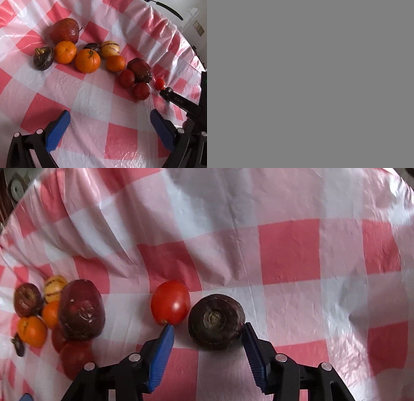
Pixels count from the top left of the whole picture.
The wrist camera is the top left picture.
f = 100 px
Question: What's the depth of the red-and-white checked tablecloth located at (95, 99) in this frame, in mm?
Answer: 153 mm

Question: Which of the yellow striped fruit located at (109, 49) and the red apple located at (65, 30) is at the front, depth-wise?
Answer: the red apple

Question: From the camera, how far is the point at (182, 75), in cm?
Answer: 25 cm

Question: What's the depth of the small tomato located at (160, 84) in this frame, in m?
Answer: 0.25 m

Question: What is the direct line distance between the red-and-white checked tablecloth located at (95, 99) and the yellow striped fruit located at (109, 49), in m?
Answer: 0.11 m

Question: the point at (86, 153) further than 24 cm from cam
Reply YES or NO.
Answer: NO

